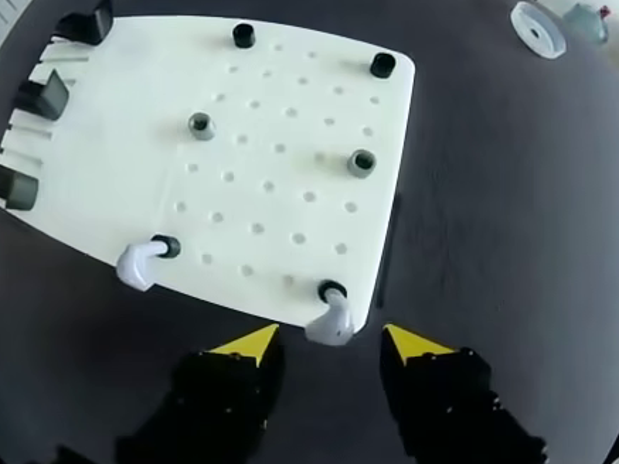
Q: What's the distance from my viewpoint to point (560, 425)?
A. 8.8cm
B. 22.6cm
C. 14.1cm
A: C
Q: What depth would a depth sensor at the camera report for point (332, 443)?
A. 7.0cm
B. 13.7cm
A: B
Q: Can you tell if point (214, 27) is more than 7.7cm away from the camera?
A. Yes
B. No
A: A
